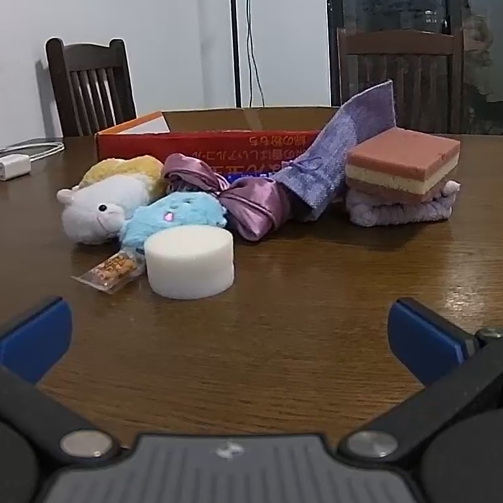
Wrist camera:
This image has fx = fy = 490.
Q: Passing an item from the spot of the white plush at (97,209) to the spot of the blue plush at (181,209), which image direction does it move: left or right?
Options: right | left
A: right
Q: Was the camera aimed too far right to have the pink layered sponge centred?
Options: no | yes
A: no
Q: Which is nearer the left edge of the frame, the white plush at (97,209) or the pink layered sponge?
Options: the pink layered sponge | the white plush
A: the white plush
